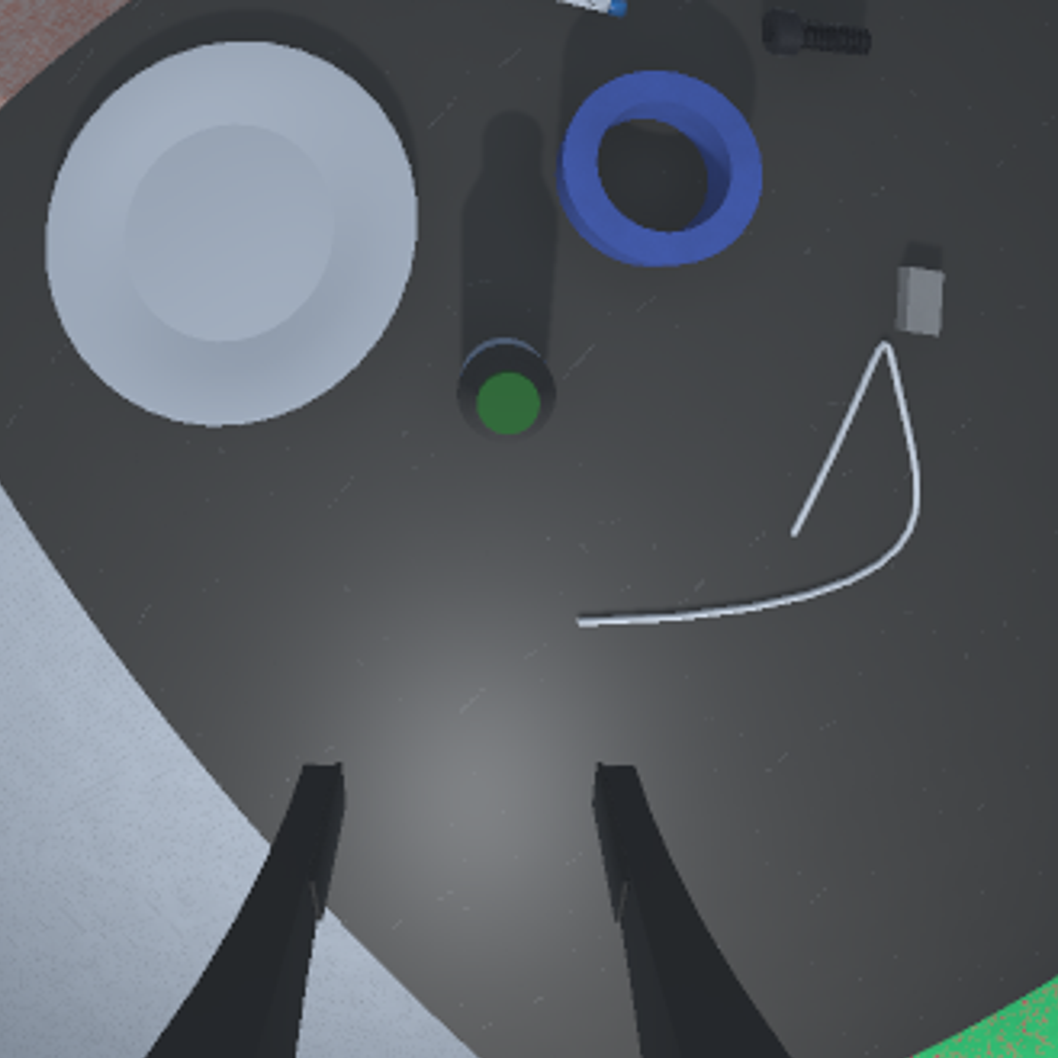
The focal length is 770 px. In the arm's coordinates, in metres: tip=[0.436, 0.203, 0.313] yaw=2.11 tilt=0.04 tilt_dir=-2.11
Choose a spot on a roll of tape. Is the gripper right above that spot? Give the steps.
Roll of tape: pixel (709, 136)
Spot straight below the gripper: (481, 430)
Offset right in the picture ≈ 0.129 m
Offset up in the picture ≈ 0.171 m
Picture right, in the arm's axes = (cos(yaw), sin(yaw)) = (cos(2.11), sin(2.11)) = (-0.513, 0.858)
Picture up, in the arm's axes = (-sin(yaw), cos(yaw)) = (-0.858, -0.513)
Move = offset right × picture right + offset up × picture up = 0.129 × (-0.513, 0.858) + 0.171 × (-0.858, -0.513) = (-0.213, 0.023) m
Target = tip + move = (0.436, 0.203) + (-0.213, 0.023) = (0.223, 0.226) m
Distance to move = √((-0.213)² + 0.023²) = 0.214 m
Lined up (within 0.02 m)? 0.214 ≥ 0.02, so no
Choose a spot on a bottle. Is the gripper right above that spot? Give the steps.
Bottle: pixel (506, 390)
Spot straight below the gripper: (481, 430)
Offset right in the picture ≈ 0.013 m
Offset up in the picture ≈ 0.025 m
Picture right, in the arm's axes = (cos(yaw), sin(yaw)) = (cos(2.11), sin(2.11)) = (-0.513, 0.858)
Picture up, in the arm's axes = (-sin(yaw), cos(yaw)) = (-0.858, -0.513)
Move = offset right × picture right + offset up × picture up = 0.013 × (-0.513, 0.858) + 0.025 × (-0.858, -0.513) = (-0.028, -0.002) m
Target = tip + move = (0.436, 0.203) + (-0.028, -0.002) = (0.408, 0.201) m
Distance to move = √((-0.028)² + (-0.002)²) = 0.028 m
Lined up (within 0.02 m)? 0.028 ≥ 0.02, so no
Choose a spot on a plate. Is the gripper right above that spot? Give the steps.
Plate: pixel (229, 233)
Spot straight below the gripper: (481, 430)
Offset right in the picture ≈ -0.156 m
Offset up in the picture ≈ 0.114 m
Picture right, in the arm's axes = (cos(yaw), sin(yaw)) = (cos(2.11), sin(2.11)) = (-0.513, 0.858)
Picture up, in the arm's axes = (-sin(yaw), cos(yaw)) = (-0.858, -0.513)
Move = offset right × picture right + offset up × picture up = -0.156 × (-0.513, 0.858) + 0.114 × (-0.858, -0.513) = (-0.018, -0.192) m
Target = tip + move = (0.436, 0.203) + (-0.018, -0.192) = (0.418, 0.011) m
Distance to move = √((-0.018)² + (-0.192)²) = 0.193 m
Lined up (within 0.02 m)? 0.193 ≥ 0.02, so no
